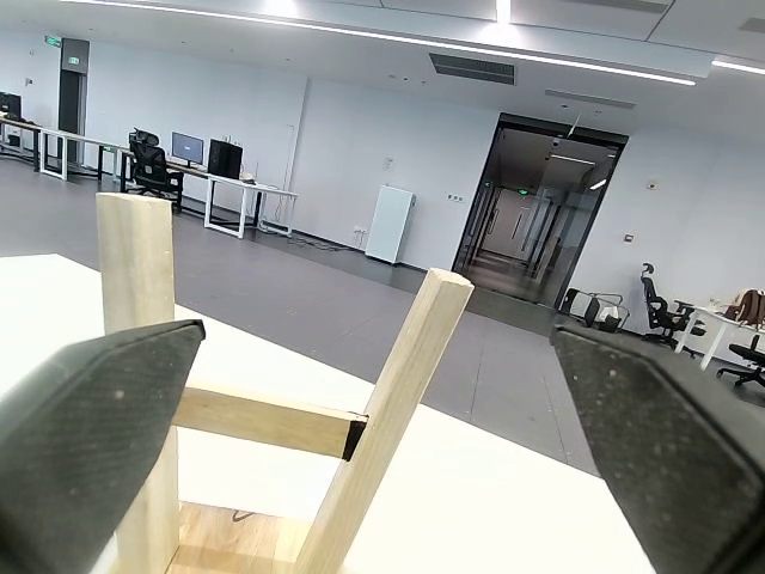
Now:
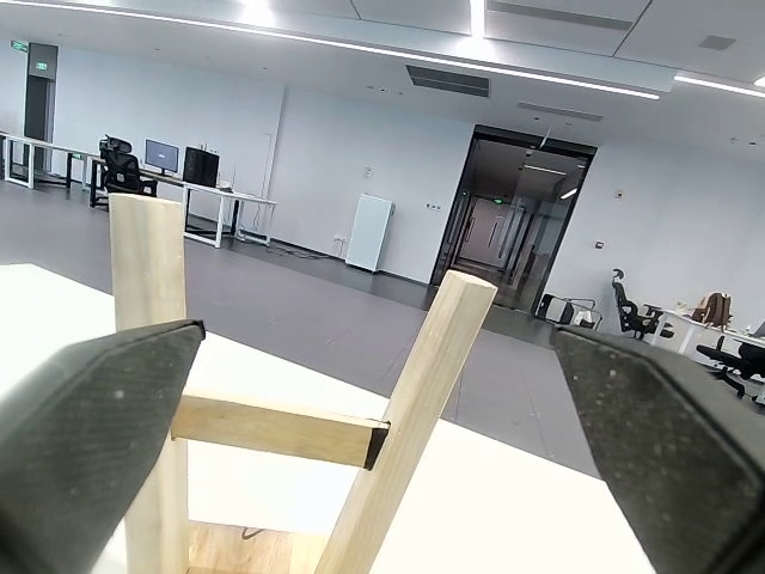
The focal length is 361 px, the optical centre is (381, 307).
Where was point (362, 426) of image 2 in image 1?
[341, 418]
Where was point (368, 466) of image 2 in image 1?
[346, 458]
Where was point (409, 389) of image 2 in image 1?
[386, 384]
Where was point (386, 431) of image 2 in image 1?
[364, 424]
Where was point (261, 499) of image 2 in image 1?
[256, 484]
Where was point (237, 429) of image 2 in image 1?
[220, 418]
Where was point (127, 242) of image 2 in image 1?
[113, 239]
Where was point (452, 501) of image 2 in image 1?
[445, 495]
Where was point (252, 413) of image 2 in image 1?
[234, 403]
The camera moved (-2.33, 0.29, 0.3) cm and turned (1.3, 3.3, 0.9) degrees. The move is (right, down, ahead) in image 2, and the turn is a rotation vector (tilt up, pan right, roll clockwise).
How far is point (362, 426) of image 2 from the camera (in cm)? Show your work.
In image 1: (341, 418)
Lens distortion: small
Corrected for the turn = (341, 418) rotated by (-1.3, -3.3, -0.9) degrees = (321, 429)
Shift in x = 321 - 362 = -41 px
Pixels from centre = 321 - 381 = -60 px
Depth = (focal length * move right - pixels from centre * move ahead) / shift = (361 * (-2.33) - (-60) * 0.3) / (-41) = (-841.13 - (-18)) / (-41) = -823.13 / (-41) = 20.1 cm
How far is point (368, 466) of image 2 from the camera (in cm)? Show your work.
In image 1: (346, 458)
Lens distortion: small
Corrected for the turn = (346, 458) rotated by (-1.3, -3.3, -0.9) degrees = (327, 470)
Shift in x = 327 - 368 = -41 px
Pixels from centre = 327 - 381 = -54 px
Depth = (focal length * move right - pixels from centre * move ahead) / shift = (361 * (-2.33) - (-54) * 0.3) / (-41) = (-841.13 - (-16.2)) / (-41) = -824.93 / (-41) = 20.1 cm
